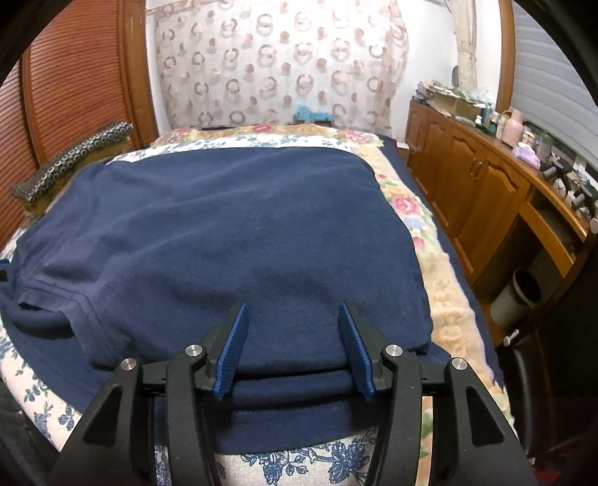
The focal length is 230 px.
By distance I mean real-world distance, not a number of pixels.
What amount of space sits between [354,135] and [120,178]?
1.28m

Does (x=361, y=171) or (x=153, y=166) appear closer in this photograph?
(x=361, y=171)

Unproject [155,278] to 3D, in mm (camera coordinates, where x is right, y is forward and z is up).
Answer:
(-86, 127, -19)

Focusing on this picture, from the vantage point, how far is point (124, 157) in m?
0.37

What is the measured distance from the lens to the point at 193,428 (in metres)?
0.04

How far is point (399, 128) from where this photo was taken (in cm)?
178.4

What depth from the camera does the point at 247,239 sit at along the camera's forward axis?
0.515 feet

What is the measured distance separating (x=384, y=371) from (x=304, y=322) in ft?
0.18

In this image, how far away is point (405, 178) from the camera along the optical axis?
34.12 inches

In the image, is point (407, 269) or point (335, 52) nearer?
point (407, 269)

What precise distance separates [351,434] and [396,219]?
0.526 feet

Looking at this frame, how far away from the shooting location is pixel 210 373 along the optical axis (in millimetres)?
66

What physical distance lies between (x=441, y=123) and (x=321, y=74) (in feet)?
3.52

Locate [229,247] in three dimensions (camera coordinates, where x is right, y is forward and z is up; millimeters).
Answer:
(-42, 152, 0)

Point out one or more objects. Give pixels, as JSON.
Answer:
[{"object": "bin", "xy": [515, 295]}, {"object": "wooden cabinet", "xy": [497, 202]}]

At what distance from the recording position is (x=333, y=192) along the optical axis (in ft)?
0.65

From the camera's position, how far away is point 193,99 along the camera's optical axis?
5.666 ft

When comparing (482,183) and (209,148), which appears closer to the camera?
(209,148)
